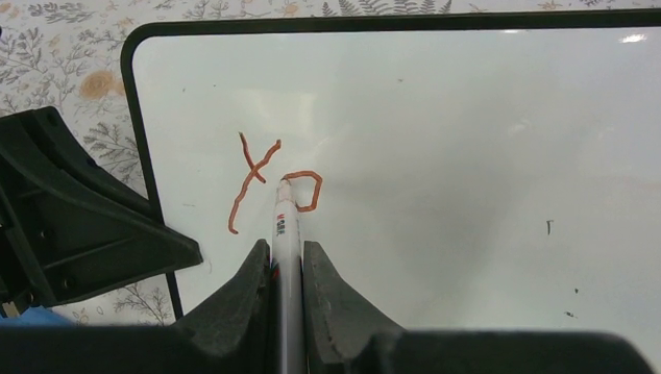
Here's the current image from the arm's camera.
I want to know how far the surface at column 440, row 63 is from the camera. (in m)
0.178m.

What's the z-distance of the surface at column 321, row 262 from the camera in m?
0.122m.

For the surface at column 458, row 312 and the surface at column 540, row 209, which is farther from the camera?
The surface at column 458, row 312.

Is it the surface at column 283, row 131 or the surface at column 291, row 316 that's farther from the camera?
The surface at column 283, row 131.

What's the camera's distance to the surface at column 258, row 208 in m?
0.222m.

What distance separates the surface at column 321, row 262 from the surface at column 458, row 312 in m?
0.134m.

